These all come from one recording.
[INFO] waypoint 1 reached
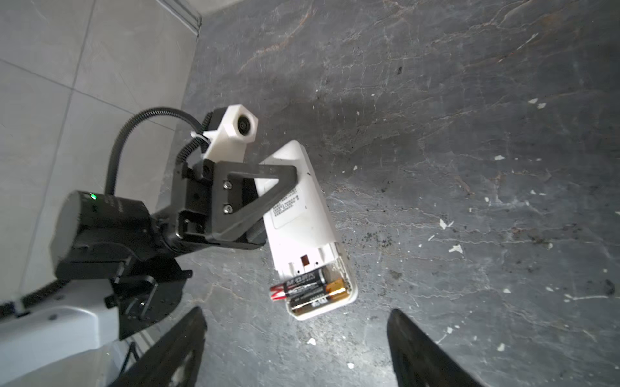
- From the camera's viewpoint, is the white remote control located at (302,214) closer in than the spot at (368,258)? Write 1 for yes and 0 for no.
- 1
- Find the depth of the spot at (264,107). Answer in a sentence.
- From the viewpoint of this photo, the spot at (264,107) is 38.4 cm away.
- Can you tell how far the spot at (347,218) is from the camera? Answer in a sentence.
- The range from the camera to the spot at (347,218) is 27.6 cm.
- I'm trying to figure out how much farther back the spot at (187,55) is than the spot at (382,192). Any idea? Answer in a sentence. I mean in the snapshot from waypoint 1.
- Relative to the spot at (382,192), the spot at (187,55) is further back by 35.3 cm.
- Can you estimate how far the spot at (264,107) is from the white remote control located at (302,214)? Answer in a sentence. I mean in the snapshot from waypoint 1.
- The real-world distance between the white remote control located at (302,214) and the spot at (264,107) is approximately 27.9 cm.
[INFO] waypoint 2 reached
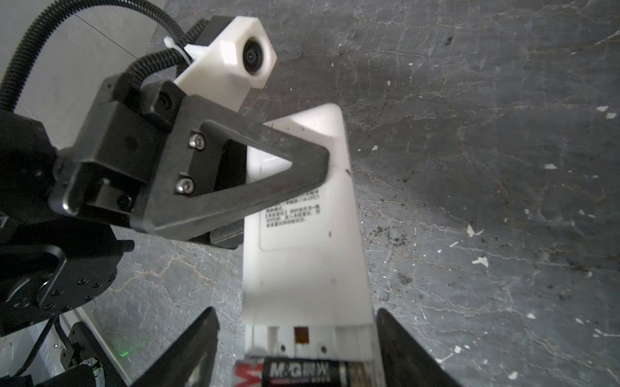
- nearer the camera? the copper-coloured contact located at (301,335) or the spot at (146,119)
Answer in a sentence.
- In this photo, of the copper-coloured contact located at (301,335) and the spot at (146,119), the one closer to the camera is the copper-coloured contact located at (301,335).
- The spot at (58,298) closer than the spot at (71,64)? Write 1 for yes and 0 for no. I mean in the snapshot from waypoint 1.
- 1
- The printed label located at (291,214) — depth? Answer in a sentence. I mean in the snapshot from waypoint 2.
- The distance between the lens and the printed label located at (291,214) is 9.3 cm.
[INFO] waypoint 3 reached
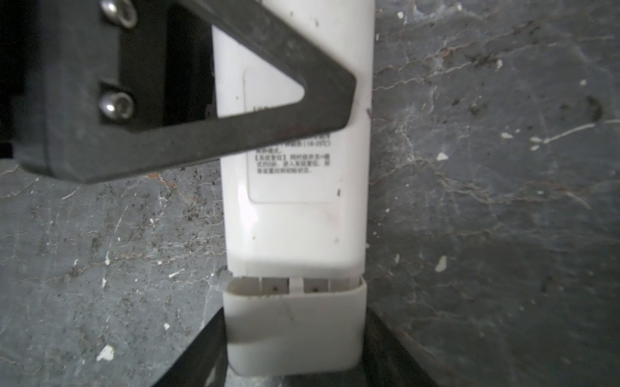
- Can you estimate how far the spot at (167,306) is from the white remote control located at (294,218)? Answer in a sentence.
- The Euclidean distance from the white remote control located at (294,218) to the spot at (167,306) measures 10.2 cm.
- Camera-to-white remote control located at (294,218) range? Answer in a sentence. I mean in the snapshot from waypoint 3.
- In camera coordinates, the white remote control located at (294,218) has a depth of 7.7 cm.
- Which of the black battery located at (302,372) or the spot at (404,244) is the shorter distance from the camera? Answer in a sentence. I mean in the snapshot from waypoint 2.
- The black battery located at (302,372) and the spot at (404,244) differ in depth, and the closer of them is the black battery located at (302,372).
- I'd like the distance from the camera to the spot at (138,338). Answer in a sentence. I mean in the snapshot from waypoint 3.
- Along the camera's viewing axis, the spot at (138,338) is 12.6 cm out.
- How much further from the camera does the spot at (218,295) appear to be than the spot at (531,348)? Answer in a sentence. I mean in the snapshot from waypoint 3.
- The additional distance from the camera to the spot at (218,295), beyond the spot at (531,348), is 3.5 cm.
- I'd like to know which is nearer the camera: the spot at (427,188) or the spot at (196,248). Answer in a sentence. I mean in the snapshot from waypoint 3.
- Of the spot at (427,188) and the spot at (196,248), the shallower in depth is the spot at (427,188).
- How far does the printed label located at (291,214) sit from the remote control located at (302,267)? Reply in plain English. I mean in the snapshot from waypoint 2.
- Straight-line distance, the remote control located at (302,267) to the printed label located at (291,214): 2.1 cm.
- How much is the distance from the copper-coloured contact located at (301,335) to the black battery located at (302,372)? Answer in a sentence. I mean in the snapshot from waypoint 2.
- The 3D distance between the copper-coloured contact located at (301,335) and the black battery located at (302,372) comes to 1.0 cm.
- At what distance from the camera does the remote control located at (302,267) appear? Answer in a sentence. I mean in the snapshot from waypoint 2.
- The remote control located at (302,267) lies at roughly 8.5 cm from the camera.
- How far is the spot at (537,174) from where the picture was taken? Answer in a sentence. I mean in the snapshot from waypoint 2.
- In camera coordinates, the spot at (537,174) has a depth of 18.0 cm.
